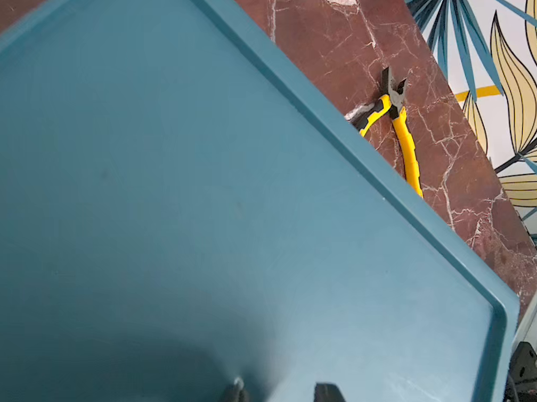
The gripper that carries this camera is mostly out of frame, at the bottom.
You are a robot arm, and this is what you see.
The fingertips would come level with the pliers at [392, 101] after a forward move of 0.414 metres.
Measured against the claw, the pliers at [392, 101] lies right.
